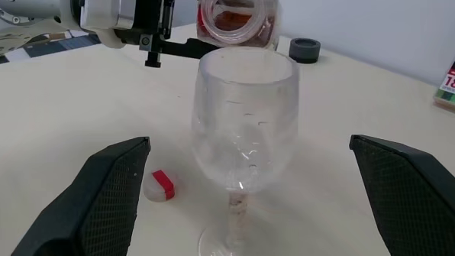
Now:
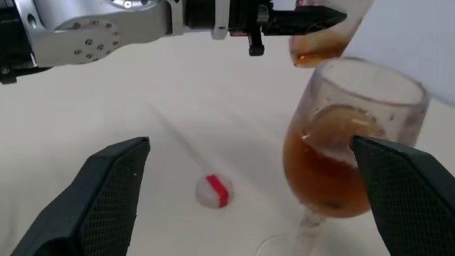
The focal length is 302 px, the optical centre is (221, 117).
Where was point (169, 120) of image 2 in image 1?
[115, 121]
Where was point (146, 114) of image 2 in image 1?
[92, 118]
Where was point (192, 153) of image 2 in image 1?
hidden
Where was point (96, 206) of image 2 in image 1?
on the gripper
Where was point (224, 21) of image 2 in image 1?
moved
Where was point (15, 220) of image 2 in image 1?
out of view
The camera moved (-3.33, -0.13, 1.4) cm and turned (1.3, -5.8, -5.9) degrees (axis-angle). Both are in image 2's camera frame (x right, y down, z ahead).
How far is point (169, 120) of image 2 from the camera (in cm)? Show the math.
Match in image 1: (115, 121)
Lens distortion: small
With the camera's turn undone = (115, 121) rotated by (-1.3, 5.8, 5.9) degrees = (148, 119)
Shift in x = 148 − 169 = -21 px
Pixels from centre = 148 − 221 = -73 px
Depth = (focal length × move right − pixels from centre × move ahead) ÷ shift = (302 × (-3.33) − (-73) × 1.4) ÷ (-21) = (-1005.66 − (-102.2)) ÷ (-21) = -903.46 ÷ (-21) = 43.0 cm
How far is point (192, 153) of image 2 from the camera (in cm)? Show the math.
Match in image 1: hidden, so can't triangulate
Depth by eye ≈ 36.6 cm
